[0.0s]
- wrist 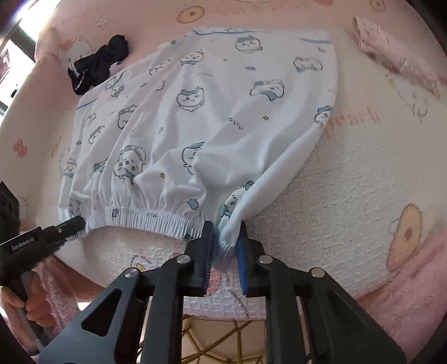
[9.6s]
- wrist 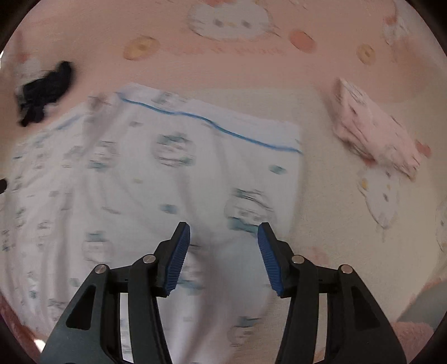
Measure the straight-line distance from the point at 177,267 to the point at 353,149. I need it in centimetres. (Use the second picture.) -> ~26.1 cm
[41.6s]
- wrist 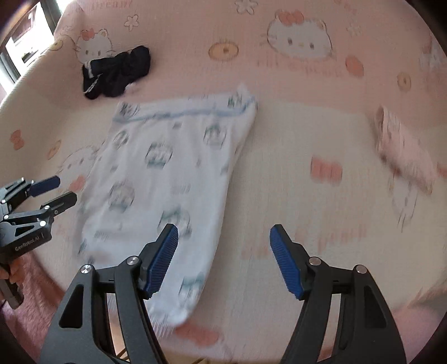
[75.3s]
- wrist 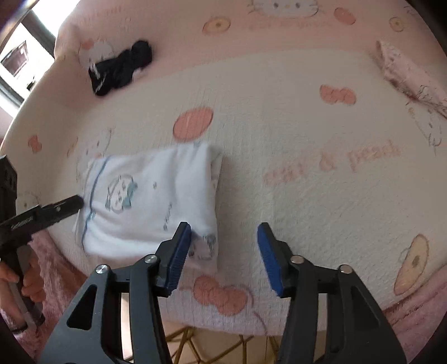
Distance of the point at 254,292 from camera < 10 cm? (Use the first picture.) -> yes
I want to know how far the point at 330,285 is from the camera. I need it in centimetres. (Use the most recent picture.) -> ~6.4 cm
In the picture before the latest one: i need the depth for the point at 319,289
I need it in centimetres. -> ~5.3 cm
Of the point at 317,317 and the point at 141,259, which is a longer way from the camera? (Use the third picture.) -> the point at 141,259
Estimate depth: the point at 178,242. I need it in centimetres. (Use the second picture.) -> ~10.0 cm
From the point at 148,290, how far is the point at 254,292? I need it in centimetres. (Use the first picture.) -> ~4.9 cm
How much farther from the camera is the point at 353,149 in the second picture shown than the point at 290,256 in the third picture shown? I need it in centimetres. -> 11.4 cm
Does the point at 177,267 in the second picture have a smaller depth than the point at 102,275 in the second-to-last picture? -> no
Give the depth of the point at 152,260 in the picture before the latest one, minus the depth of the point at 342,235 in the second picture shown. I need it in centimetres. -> -7.7 cm
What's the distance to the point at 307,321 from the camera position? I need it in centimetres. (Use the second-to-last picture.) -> ~4.1 cm
